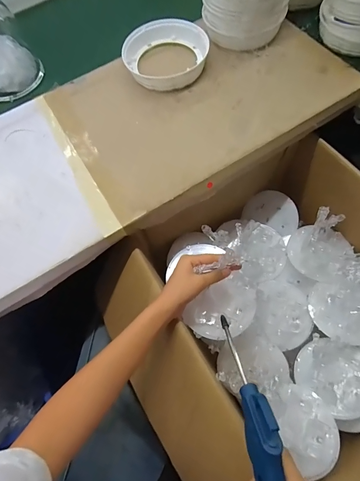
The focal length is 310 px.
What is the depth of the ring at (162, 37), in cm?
56.1
